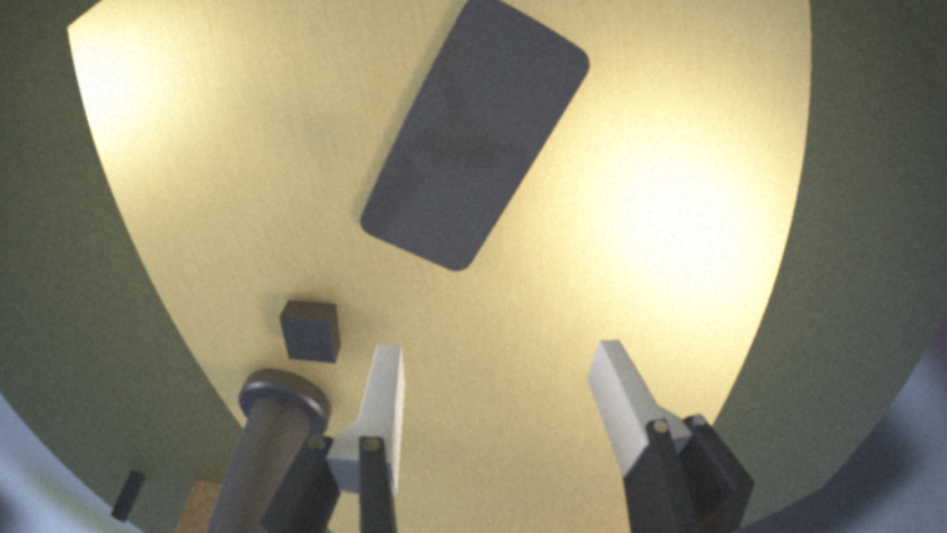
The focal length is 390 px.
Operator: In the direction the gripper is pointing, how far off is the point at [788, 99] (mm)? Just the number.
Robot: 122
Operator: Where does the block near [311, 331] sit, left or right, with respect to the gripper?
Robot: left
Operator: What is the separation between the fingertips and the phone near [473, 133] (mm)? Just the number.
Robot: 132
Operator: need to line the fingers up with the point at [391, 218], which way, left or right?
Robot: left
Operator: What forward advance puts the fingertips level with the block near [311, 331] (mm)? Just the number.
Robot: 106
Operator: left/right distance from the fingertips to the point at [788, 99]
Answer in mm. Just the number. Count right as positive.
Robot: +235
